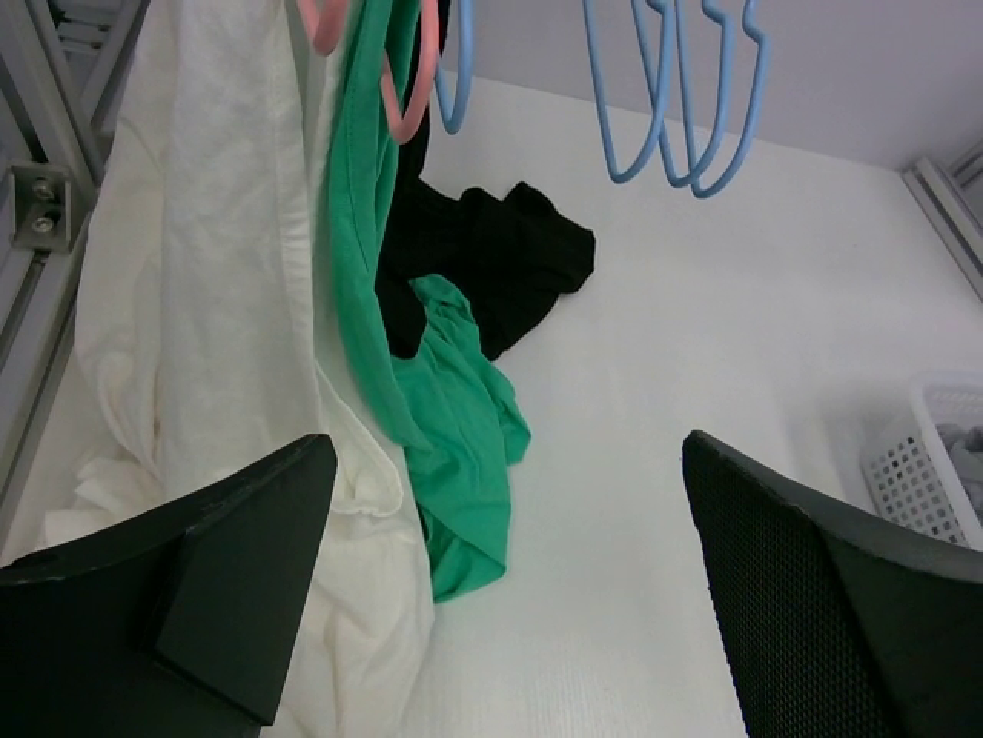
Q: gripper stays still: does the green garment at (441, 403) need to go right to line up with it?
[1] Yes
[2] No
A: 1
Q: in the image, relative to the green garment at (441, 403), is the white garment at (195, 349) left or right?
[1] left
[2] right
A: 1
Q: quick one: does the white garment at (195, 349) move right or left to get to the black garment at (513, 254)?
[1] left
[2] right
A: 2
Q: Advancing 4 centimetres: do the gripper fingertips pass the white garment at (195, 349)?
[1] No
[2] Yes
A: 1
Q: The green garment at (441, 403) is the target. Does the white garment at (195, 349) need to go farther from the camera or closer to it to reach it? Pick one.
[1] closer
[2] farther
A: 2
Q: Does sliding the black garment at (513, 254) across to the white garment at (195, 349) bring it closer to the camera or take it farther from the camera?
[1] closer
[2] farther
A: 1
Q: If someone slid the green garment at (441, 403) over to the black garment at (513, 254), would it travel up or down in the frame?
[1] down
[2] up
A: 2
